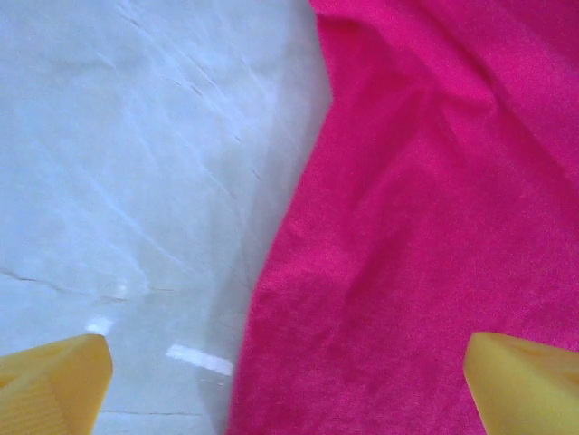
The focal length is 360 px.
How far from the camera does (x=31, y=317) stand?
0.14 meters

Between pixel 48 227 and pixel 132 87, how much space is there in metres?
0.06

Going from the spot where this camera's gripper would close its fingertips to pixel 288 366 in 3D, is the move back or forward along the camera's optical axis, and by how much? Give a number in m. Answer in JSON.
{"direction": "forward", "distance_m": 0.054}

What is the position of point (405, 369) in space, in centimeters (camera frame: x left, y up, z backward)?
(-5.3, -6.6, -15.5)

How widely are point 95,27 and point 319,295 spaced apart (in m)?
0.13

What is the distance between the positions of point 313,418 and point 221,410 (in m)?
0.04

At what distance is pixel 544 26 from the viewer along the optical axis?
0.472 ft

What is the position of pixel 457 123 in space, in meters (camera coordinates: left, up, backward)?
(-0.072, 0.039, -0.147)

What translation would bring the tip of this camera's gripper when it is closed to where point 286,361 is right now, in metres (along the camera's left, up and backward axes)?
(0.000, -0.024, -0.054)

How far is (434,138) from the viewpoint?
0.15 m

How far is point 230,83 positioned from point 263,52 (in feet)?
0.06

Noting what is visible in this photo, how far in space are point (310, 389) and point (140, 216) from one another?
0.327ft

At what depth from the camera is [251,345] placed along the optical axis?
0.483ft

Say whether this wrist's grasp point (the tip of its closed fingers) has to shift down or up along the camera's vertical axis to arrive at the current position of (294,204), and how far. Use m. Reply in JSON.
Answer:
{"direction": "up", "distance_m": 0.041}

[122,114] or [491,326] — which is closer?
[122,114]

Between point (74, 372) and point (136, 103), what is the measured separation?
9.6cm

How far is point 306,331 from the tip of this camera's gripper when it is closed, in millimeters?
56

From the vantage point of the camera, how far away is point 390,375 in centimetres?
15.4

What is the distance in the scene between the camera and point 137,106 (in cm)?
13.4

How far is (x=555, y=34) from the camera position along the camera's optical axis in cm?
14.5

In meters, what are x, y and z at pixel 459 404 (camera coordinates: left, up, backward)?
(-0.080, -0.085, -0.161)

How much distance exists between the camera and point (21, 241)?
5.30 inches

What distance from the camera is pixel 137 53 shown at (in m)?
0.13

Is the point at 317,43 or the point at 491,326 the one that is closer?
the point at 317,43
